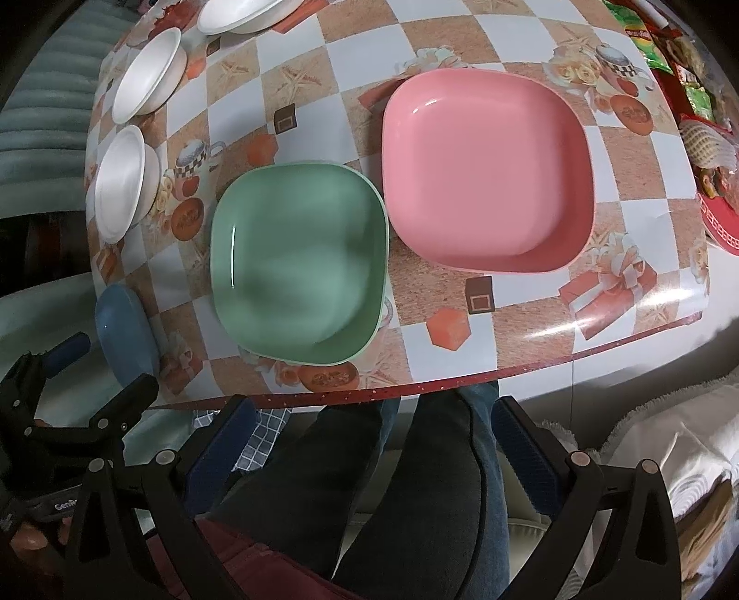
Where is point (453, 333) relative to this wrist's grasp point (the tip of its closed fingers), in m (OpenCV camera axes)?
(0.060, -0.022, 0.073)

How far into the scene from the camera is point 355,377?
0.225 meters

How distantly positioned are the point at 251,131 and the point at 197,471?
255 mm

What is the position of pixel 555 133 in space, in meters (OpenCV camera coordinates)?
(0.137, -0.132, 0.144)

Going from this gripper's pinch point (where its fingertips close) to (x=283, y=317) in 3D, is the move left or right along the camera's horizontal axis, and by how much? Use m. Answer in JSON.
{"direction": "left", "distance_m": 0.068}

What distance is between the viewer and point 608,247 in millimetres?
159

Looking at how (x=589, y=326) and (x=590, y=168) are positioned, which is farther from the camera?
(x=589, y=326)

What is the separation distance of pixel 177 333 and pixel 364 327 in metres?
0.220

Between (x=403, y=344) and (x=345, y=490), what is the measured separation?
238 mm

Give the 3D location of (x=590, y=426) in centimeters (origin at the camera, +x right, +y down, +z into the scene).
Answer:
(75.1, 38.5, 69.4)

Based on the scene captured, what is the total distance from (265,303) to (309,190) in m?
0.094

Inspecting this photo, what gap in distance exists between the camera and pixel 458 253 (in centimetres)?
18.7

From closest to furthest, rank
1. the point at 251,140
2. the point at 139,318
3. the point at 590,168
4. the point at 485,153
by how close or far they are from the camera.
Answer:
the point at 590,168
the point at 485,153
the point at 251,140
the point at 139,318

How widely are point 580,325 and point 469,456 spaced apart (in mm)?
218

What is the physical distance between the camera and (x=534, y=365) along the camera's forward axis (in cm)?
19.2

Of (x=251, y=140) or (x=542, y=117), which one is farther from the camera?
(x=251, y=140)

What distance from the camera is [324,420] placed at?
42.6 cm

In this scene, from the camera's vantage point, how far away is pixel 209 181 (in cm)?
21.8

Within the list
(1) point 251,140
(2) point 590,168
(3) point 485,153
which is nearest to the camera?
(2) point 590,168

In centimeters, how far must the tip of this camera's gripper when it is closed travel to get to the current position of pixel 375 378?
9.4

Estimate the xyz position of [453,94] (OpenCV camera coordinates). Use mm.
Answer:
(63, -165, 161)

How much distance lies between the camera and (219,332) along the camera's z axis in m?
0.250

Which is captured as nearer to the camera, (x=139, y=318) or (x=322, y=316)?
(x=322, y=316)

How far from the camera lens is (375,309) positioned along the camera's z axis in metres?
0.199

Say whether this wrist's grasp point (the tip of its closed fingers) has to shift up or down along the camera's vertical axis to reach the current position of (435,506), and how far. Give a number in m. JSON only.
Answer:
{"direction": "down", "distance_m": 0.166}

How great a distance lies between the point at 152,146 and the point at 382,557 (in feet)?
1.690

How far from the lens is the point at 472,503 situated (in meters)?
0.242
